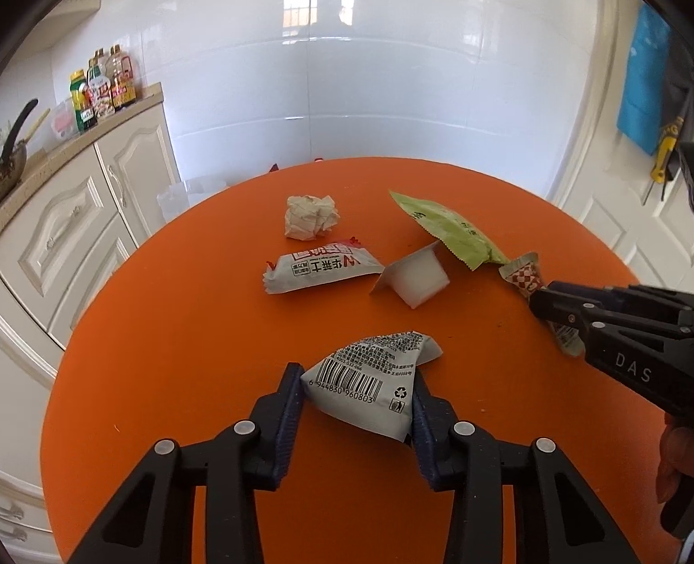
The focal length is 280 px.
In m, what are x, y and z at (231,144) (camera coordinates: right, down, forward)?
(-0.377, -0.449, 0.779)

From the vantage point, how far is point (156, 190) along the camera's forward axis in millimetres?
756

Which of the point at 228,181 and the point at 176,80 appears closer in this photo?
the point at 176,80

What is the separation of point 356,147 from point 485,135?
448 mm

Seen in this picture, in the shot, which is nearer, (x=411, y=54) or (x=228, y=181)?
(x=411, y=54)

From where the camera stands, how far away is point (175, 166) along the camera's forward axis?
2.621ft

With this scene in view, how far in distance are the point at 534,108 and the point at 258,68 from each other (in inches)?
35.83

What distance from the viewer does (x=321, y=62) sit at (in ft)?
2.01

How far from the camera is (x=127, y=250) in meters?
0.63

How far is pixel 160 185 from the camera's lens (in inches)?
30.56

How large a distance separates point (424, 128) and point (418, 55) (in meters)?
0.25

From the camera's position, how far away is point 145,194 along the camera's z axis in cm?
69.7

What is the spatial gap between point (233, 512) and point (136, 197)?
92.8 centimetres

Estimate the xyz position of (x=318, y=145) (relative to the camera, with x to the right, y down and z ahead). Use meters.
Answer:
(-0.092, -0.433, 0.811)

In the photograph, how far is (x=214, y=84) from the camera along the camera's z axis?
61.7 cm

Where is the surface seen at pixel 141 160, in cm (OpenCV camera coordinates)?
(-65.0, -38.6, 64.5)

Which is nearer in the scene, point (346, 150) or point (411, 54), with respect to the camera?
point (411, 54)

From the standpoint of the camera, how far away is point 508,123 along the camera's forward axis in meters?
0.73

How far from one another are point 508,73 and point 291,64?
2.219 ft

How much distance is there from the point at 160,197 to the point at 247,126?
392mm

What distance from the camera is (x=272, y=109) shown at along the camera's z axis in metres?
0.71
